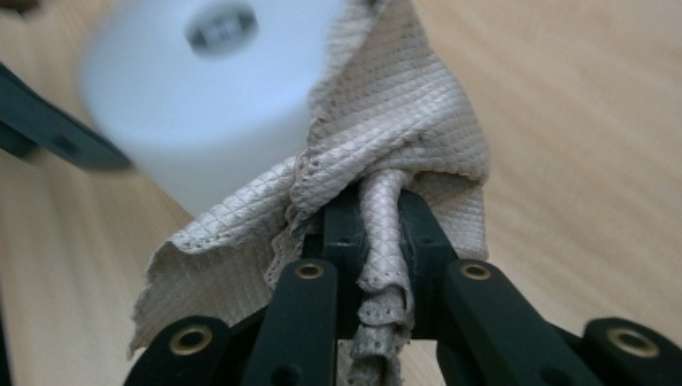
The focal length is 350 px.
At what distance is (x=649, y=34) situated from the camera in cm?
22.7

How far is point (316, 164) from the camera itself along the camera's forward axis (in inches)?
3.28

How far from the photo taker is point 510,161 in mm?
196

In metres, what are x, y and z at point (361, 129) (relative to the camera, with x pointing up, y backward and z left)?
(0.015, -0.086, -0.005)

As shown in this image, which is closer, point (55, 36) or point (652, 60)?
point (652, 60)

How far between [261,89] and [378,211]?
0.141 ft

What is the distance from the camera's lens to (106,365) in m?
0.173

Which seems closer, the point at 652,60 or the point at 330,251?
the point at 330,251

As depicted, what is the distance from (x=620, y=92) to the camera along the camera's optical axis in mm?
208

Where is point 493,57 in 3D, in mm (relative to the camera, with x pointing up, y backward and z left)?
(92, -237, -104)

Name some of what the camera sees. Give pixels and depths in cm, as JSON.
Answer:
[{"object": "woven cloth", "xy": [386, 151], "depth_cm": 8.8}]

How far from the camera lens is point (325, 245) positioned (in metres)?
0.075

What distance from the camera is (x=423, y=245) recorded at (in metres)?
0.075

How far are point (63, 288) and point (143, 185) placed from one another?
7.2cm

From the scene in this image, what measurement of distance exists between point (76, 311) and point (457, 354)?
21.1 cm

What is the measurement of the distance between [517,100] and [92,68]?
0.216 metres

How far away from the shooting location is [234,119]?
0.284 ft
